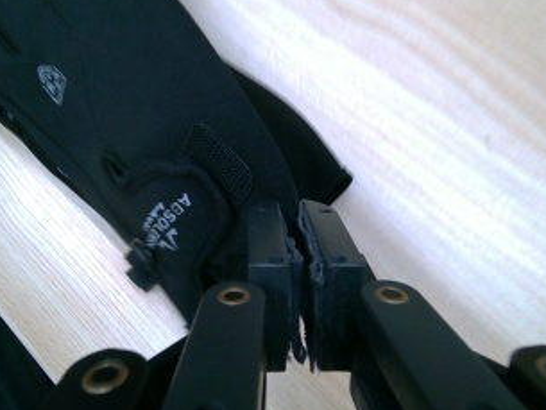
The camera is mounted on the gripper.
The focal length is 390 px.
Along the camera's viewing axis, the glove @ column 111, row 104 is 0.16 meters out.
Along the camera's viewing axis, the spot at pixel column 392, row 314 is 0.06 meters out.
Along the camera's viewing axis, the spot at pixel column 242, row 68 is 0.20 meters out.
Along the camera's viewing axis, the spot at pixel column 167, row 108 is 0.15 meters out.
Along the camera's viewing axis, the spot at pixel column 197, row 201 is 0.15 meters out.
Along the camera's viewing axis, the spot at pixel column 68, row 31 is 0.16 meters out.
